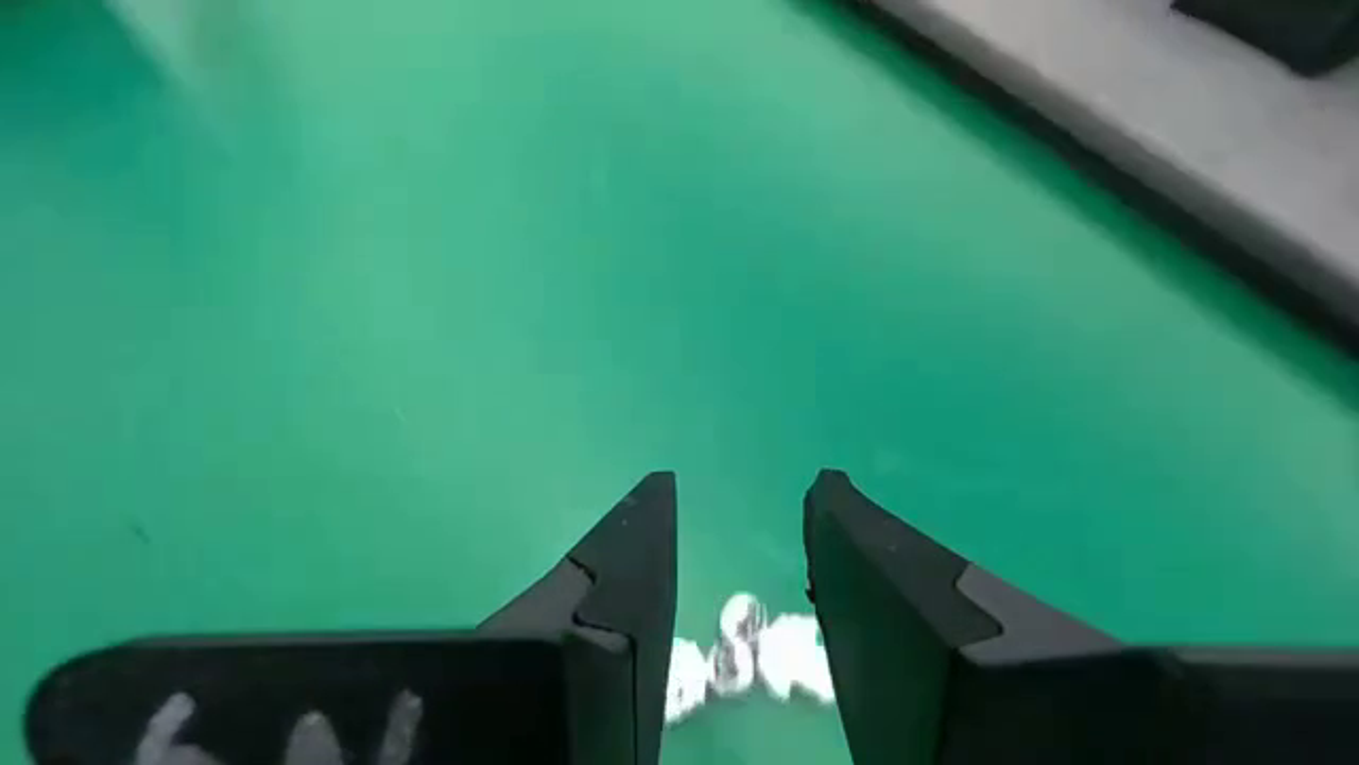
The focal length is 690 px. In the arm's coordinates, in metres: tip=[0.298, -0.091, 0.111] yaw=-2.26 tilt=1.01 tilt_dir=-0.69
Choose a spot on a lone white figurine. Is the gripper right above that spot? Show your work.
Lone white figurine: pixel (744, 653)
Where the gripper would land: (719, 675)
Offset right in the image ~ 0.007 m
Offset up in the image ~ 0.006 m
Image right, in the arm's axes = (cos(yaw), sin(yaw)) = (cos(-2.26), sin(-2.26)) = (-0.636, -0.772)
Image up, in the arm's axes = (-sin(yaw), cos(yaw)) = (0.772, -0.636)
Move = offset right * image right + offset up * image up = 0.007 * (-0.636, -0.772) + 0.006 * (0.772, -0.636) = (0.000, -0.009) m
Target = tip + move = (0.298, -0.091) + (0.000, -0.009) = (0.298, -0.100) m
Length of the move = sqrt(0.000**2 + (-0.009)**2) = 0.009 m
Lined up (within 0.02 m)? 0.009 < 0.02, so yes
